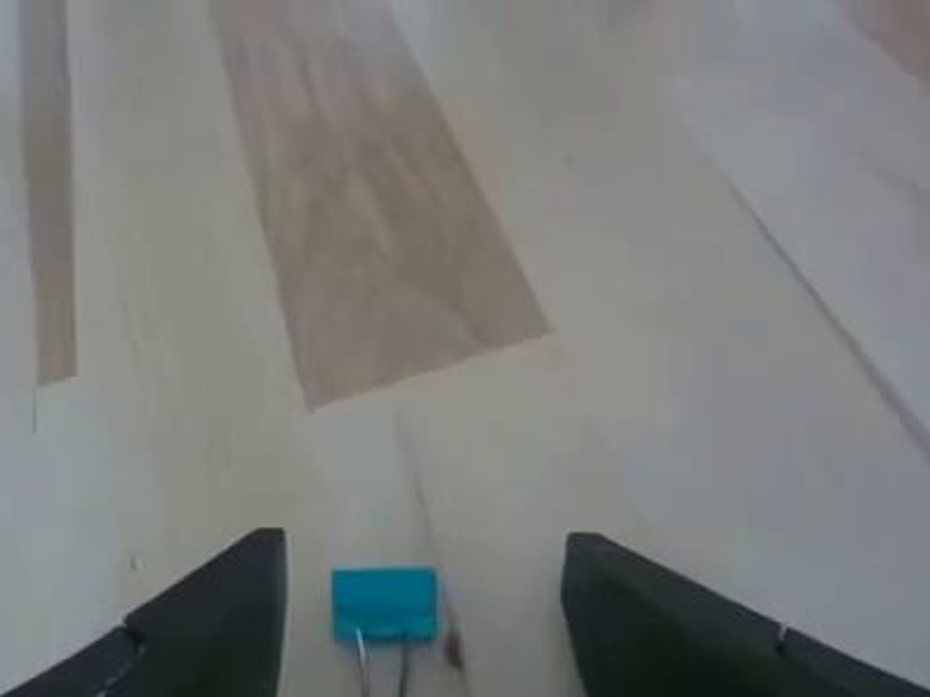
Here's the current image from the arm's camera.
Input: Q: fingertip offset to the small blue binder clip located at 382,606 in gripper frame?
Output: Left: 0.007 m, down: 0.009 m, forward: 0.001 m
